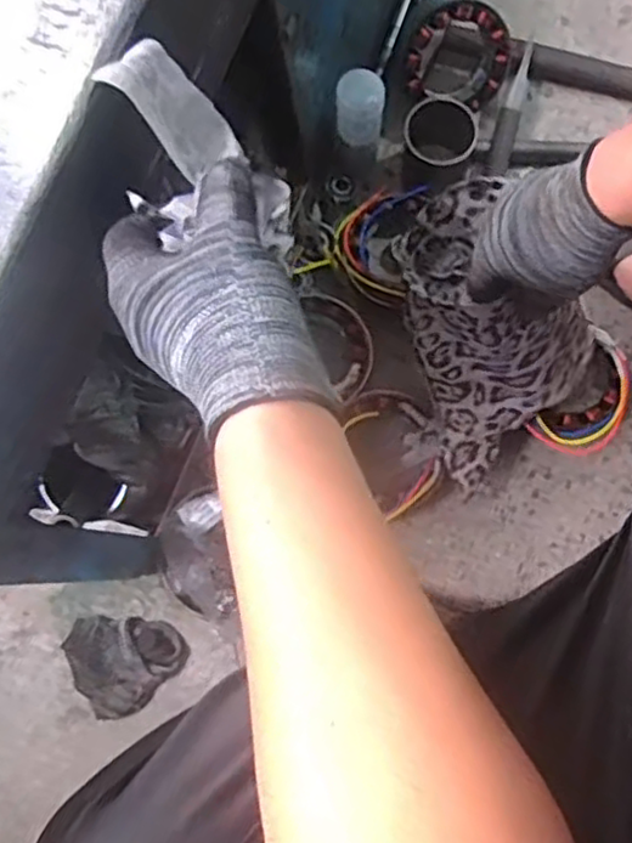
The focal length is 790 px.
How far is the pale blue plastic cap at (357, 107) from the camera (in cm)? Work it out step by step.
Opposite edges: (360, 68), (360, 147)
Physical span ≈ 7.6 cm
Apparent span = 147 − 68 = 79 px
Depth = focal length × physical span ÷ apparent span = 790 × 7.6 ÷ 79 = 76.0 cm
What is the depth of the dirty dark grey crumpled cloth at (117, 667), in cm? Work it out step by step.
Opposite edges: (61, 648), (190, 648)
Physical span ≈ 12.1 cm
Apparent span = 190 − 61 = 129 px
Depth = focal length × physical span ÷ apparent span = 790 × 12.1 ÷ 129 = 74.1 cm
